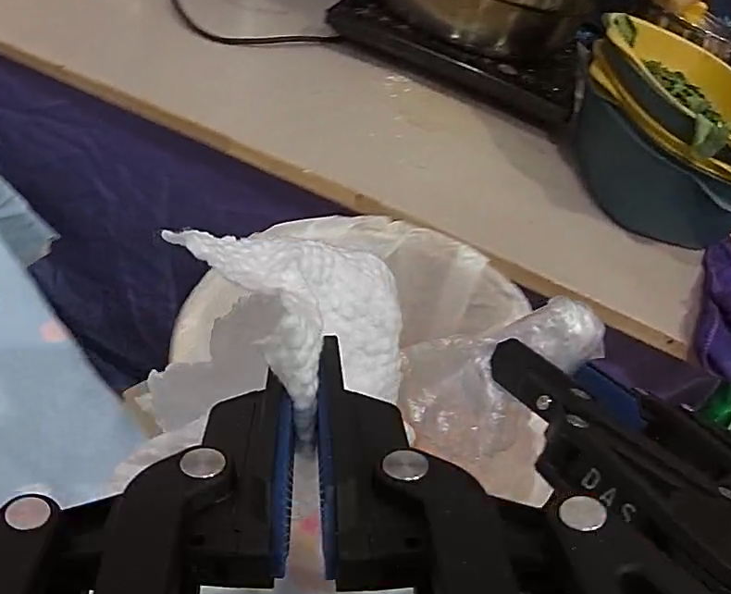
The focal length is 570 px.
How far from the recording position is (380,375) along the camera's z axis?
0.139m

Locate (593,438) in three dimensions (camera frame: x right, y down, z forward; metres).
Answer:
(0.062, 0.040, 0.143)

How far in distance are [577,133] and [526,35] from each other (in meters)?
0.118

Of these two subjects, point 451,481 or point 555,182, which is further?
point 555,182

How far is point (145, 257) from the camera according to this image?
703 millimetres

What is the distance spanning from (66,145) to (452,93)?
0.467 meters

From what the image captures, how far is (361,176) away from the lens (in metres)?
0.439

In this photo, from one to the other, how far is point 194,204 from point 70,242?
281mm

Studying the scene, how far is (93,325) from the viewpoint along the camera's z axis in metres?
0.886

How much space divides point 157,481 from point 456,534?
4.2 cm

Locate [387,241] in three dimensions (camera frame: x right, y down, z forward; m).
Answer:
(0.016, -0.041, 0.421)

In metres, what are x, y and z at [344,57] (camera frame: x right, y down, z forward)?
(-0.019, -0.252, 0.565)

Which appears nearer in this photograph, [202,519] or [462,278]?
[202,519]

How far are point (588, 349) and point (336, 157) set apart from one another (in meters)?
0.287

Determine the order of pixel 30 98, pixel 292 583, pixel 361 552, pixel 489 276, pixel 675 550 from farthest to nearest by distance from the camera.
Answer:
1. pixel 30 98
2. pixel 489 276
3. pixel 292 583
4. pixel 675 550
5. pixel 361 552

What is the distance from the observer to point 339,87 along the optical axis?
52.0 cm

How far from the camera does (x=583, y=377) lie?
212 millimetres

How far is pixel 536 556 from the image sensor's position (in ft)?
0.241

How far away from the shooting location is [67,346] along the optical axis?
0.323 meters

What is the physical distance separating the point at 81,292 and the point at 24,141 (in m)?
0.279

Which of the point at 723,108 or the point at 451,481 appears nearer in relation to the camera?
the point at 451,481

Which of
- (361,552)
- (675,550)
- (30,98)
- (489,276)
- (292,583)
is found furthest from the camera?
(30,98)

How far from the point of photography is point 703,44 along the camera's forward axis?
0.546 meters
